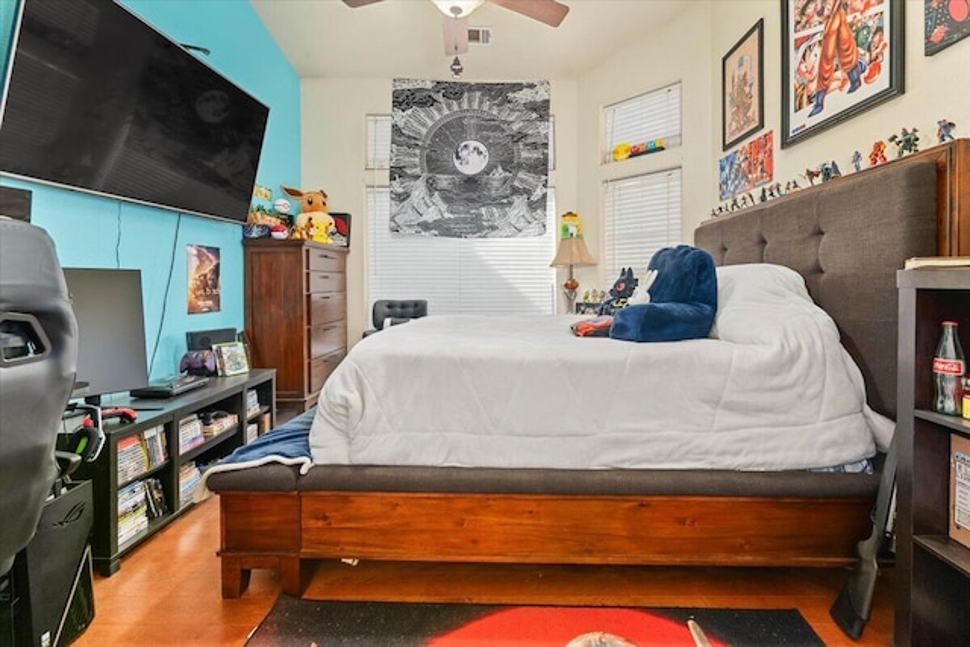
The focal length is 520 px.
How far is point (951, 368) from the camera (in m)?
1.262
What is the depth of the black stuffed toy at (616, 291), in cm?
311.8
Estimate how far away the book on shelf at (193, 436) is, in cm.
235.4
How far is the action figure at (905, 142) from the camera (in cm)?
174.9
